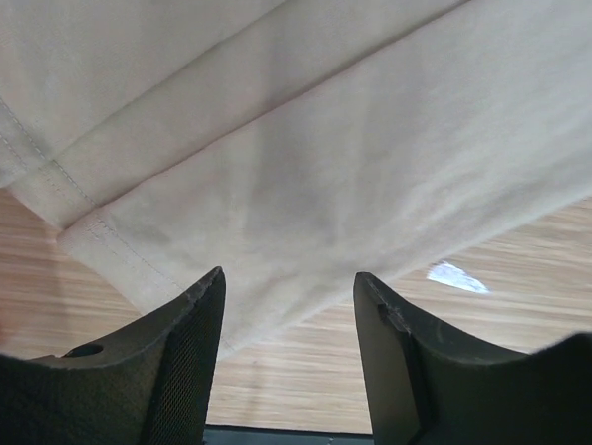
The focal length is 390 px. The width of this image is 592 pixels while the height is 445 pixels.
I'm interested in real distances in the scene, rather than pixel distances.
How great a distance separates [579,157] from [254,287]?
149 millimetres

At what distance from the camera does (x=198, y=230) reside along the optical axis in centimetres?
17.0

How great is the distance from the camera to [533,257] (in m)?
0.182

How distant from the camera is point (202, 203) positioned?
0.162 m

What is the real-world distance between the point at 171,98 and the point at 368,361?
4.39 inches

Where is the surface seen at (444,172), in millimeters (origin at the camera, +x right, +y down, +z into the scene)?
(60, -20, 157)

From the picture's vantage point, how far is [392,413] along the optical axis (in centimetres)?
9.3

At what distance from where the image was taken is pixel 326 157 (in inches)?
6.01

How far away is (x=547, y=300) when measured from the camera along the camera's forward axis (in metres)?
0.198

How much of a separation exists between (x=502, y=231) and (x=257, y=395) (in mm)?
167

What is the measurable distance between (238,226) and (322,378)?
11.5 cm

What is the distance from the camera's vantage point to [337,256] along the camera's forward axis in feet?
0.588

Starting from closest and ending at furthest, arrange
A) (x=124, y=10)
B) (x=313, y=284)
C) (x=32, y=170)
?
1. (x=124, y=10)
2. (x=32, y=170)
3. (x=313, y=284)

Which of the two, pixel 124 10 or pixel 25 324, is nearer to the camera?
pixel 124 10

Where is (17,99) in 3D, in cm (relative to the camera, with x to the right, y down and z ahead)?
(-9.8, -4.3, 13.9)

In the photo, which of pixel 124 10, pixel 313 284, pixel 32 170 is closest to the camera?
pixel 124 10

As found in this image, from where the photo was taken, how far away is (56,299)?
0.623 ft

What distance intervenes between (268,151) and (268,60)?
0.107 ft

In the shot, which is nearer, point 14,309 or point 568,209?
point 568,209

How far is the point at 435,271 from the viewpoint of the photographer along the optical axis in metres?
0.186

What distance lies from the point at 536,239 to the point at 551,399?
0.159 metres

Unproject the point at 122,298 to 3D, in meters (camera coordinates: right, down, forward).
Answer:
(-0.085, 0.037, 0.190)

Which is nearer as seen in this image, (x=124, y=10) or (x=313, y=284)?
(x=124, y=10)
